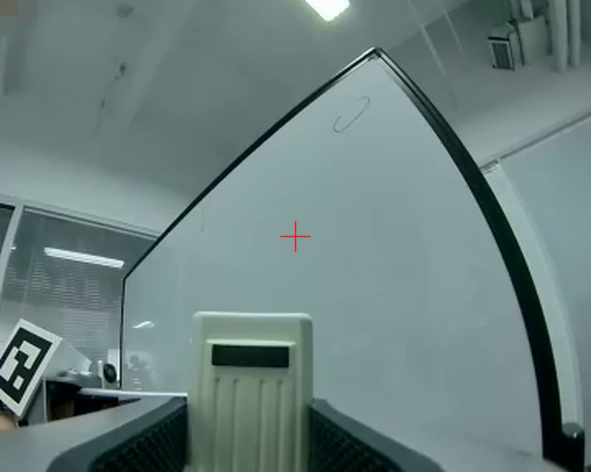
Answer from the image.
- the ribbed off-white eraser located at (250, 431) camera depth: 8 centimeters
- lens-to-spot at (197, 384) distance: 8 centimeters
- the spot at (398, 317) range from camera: 27 centimeters
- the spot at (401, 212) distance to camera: 31 centimeters
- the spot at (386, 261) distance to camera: 30 centimeters
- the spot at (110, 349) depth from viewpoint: 127 centimeters
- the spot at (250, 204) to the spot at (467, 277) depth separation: 26 centimeters
